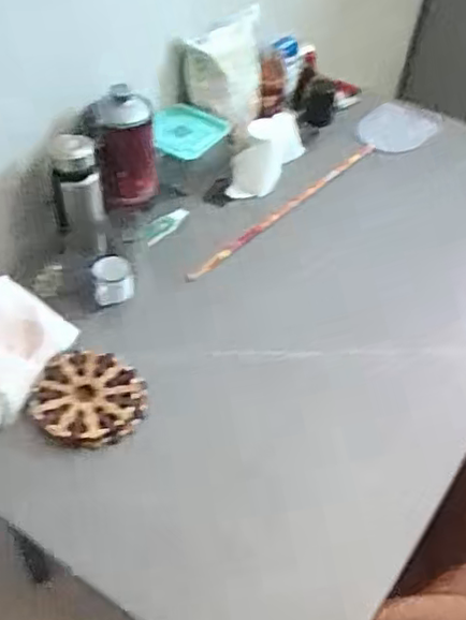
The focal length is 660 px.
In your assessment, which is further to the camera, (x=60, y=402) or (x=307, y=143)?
(x=307, y=143)

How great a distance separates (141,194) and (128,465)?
0.59 meters

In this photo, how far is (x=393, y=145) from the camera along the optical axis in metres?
1.58

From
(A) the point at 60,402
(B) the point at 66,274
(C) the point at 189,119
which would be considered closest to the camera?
(A) the point at 60,402

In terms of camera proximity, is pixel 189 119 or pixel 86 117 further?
pixel 189 119

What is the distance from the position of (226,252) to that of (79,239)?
0.27 meters

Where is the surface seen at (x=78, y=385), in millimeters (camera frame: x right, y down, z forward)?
(-240, 118, 1023)

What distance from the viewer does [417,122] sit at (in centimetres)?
163.8

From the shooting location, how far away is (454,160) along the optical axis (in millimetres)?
1456

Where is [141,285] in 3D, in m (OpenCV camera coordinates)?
(-0.168, -0.044, 1.203)

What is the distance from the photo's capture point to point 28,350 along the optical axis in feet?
3.31

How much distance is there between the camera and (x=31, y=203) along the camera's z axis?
1138mm

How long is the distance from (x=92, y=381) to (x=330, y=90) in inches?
40.46

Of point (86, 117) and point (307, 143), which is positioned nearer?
point (86, 117)

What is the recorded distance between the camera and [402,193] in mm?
1400

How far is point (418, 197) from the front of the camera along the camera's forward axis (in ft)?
4.62

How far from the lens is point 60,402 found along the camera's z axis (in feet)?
3.28

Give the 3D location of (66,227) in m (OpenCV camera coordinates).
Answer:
(-0.297, -0.146, 1.167)

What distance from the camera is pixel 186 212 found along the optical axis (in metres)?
1.31

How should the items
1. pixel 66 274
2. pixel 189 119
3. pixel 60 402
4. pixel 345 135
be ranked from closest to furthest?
pixel 60 402 < pixel 66 274 < pixel 189 119 < pixel 345 135

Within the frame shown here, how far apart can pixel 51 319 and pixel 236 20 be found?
73.1 centimetres

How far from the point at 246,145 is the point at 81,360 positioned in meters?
0.59

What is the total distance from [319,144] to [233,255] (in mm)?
551
